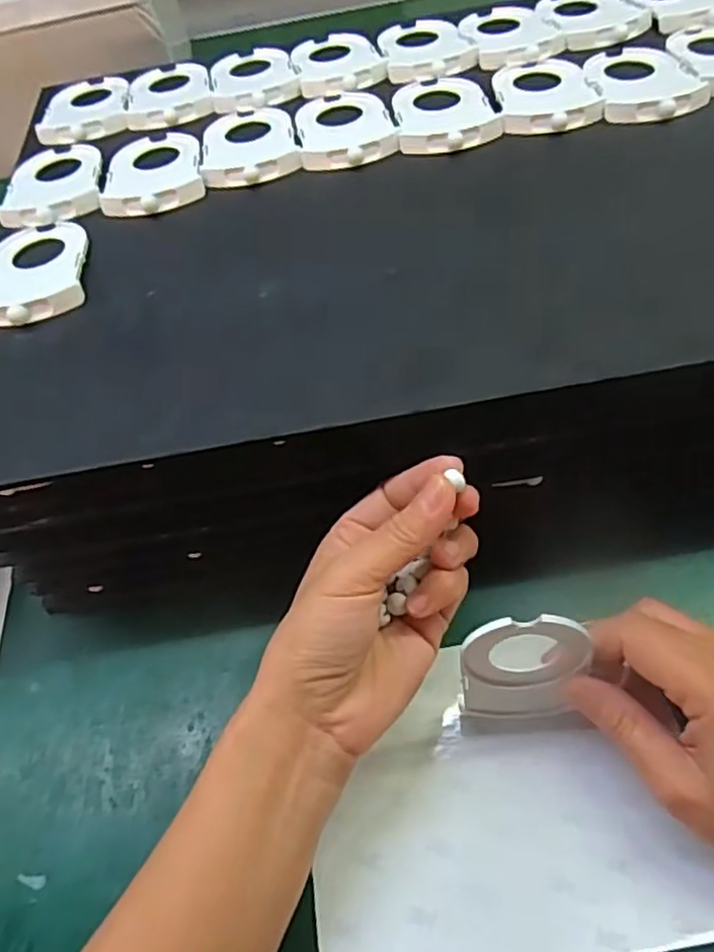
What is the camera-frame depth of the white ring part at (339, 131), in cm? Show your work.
Edge pixels: (298, 140), (392, 122)
Actual size parallel to the image plane ≈ 5.7 cm
Size in the image = √((392 − 298)² + (140 − 122)²) = 96 px
Focal length ≈ 690 px
Depth = focal length × actual size / size in the image = 690 × 5.7 / 96 = 41.0 cm
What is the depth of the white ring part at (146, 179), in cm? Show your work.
Edge pixels: (100, 193), (205, 193)
Actual size parallel to the image plane ≈ 6.3 cm
Size in the image = 205 − 100 = 105 px
Depth = focal length × actual size / size in the image = 690 × 6.3 / 105 = 41.4 cm
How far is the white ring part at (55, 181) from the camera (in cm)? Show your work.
Edge pixels: (0, 207), (99, 191)
Actual size parallel to the image plane ≈ 6.2 cm
Size in the image = √((99 − 0)² + (207 − 191)²) = 100 px
Depth = focal length × actual size / size in the image = 690 × 6.2 / 100 = 42.8 cm
